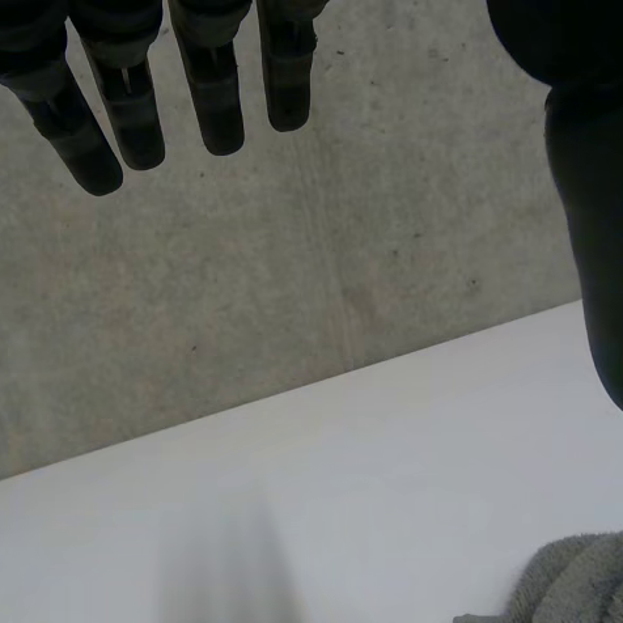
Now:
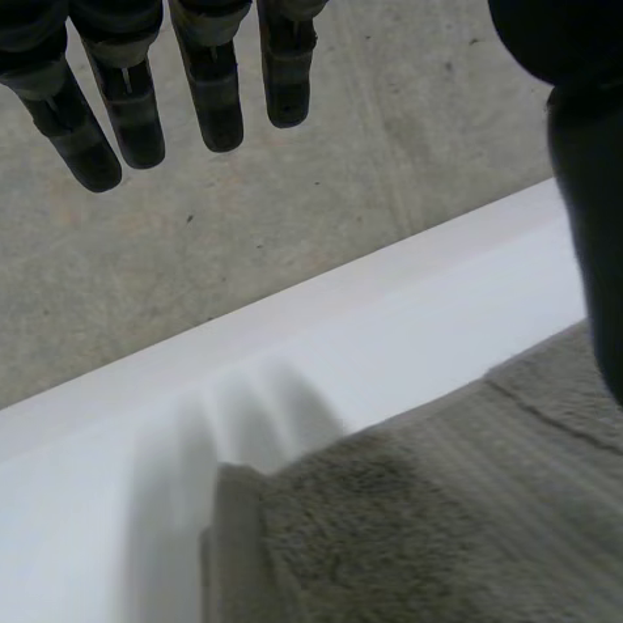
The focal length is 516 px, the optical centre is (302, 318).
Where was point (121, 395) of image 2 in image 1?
[131, 482]
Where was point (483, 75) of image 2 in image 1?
[422, 259]
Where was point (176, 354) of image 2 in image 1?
[171, 449]
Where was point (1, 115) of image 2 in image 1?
[75, 275]
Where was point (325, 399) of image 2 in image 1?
[238, 531]
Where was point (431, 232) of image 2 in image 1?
[367, 371]
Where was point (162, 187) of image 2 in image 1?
[177, 327]
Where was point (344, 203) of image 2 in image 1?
[306, 344]
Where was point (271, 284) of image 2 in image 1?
[246, 396]
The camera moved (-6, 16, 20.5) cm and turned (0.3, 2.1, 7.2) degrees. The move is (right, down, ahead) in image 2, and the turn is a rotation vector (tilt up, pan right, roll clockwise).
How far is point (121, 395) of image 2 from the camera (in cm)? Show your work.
Same point in image 1: (131, 482)
Lens distortion: small
With the camera's turn undone = (131, 482) rotated by (-0.3, -2.1, -7.2) degrees = (132, 509)
Disparity in y = 509 − 395 = 114 px
Pixels from centre = 509 − 318 = 191 px
Depth = (focal length × move down − pixels from centre × move ahead) ÷ disparity = (516 × 16 − 191 × 20.5) ÷ 114 = (8256 − 3915.5) ÷ 114 = 4340.5 ÷ 114 = 38.1 cm
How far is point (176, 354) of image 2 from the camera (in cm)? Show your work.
Same point in image 1: (171, 449)
Lens distortion: small
With the camera's turn undone = (171, 449) rotated by (-0.3, -2.1, -7.2) degrees = (168, 470)
Disparity in y = 470 − 354 = 116 px
Pixels from centre = 470 − 318 = 152 px
Depth = (focal length × move down − pixels from centre × move ahead) ÷ disparity = (516 × 16 − 152 × 20.5) ÷ 116 = (8256 − 3116) ÷ 116 = 5140 ÷ 116 = 44.3 cm
